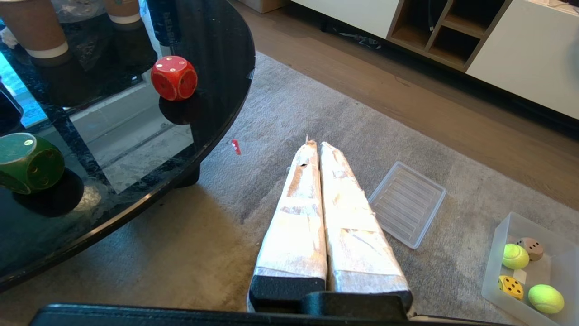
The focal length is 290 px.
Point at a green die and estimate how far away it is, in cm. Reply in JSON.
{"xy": [28, 162], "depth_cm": 29.4}
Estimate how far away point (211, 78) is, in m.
0.49
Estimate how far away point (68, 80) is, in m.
0.45
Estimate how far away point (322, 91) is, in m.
1.24
